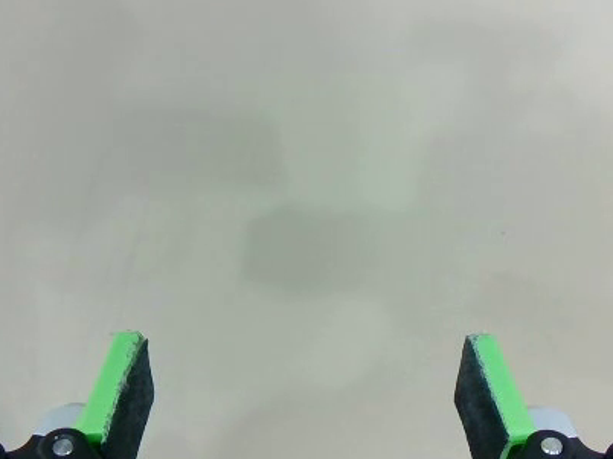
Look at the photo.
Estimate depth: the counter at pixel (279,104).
25.7 cm.
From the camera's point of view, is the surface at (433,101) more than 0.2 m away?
Yes.
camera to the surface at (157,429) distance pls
24.9 cm.
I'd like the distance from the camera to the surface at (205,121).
25.4 cm.
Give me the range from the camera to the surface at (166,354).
25.0 cm.
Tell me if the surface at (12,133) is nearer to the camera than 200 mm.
No.
